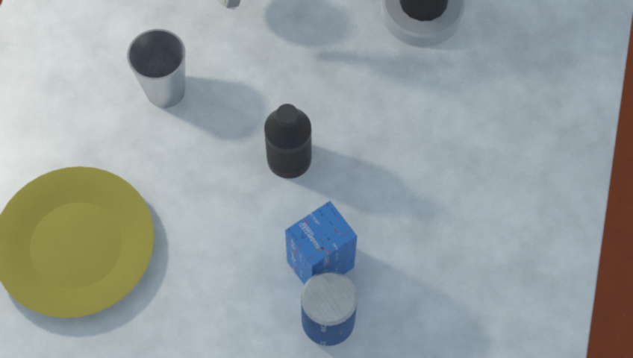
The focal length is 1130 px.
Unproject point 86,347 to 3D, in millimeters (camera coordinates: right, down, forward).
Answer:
(-317, 233, 1554)

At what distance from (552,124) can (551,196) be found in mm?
117

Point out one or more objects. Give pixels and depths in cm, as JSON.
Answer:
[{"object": "bottle", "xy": [288, 142], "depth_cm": 155.6}, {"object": "can", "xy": [328, 308], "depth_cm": 146.3}]

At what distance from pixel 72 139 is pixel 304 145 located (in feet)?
1.19

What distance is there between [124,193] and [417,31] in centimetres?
50.4

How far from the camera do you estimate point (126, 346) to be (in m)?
1.55

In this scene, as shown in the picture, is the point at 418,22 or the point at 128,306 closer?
the point at 128,306

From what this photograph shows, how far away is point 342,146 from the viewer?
1.68 metres

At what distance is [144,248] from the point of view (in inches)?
62.67

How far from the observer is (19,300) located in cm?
155.6

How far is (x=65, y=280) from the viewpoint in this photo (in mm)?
1588

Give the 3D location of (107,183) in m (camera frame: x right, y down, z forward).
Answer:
(-0.302, 0.006, 1.633)

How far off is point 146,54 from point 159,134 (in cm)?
12.0

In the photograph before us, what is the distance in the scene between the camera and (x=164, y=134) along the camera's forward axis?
168.4cm

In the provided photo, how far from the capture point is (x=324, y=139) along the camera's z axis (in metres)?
1.68

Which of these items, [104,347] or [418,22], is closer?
[104,347]

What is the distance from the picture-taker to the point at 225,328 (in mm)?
1565
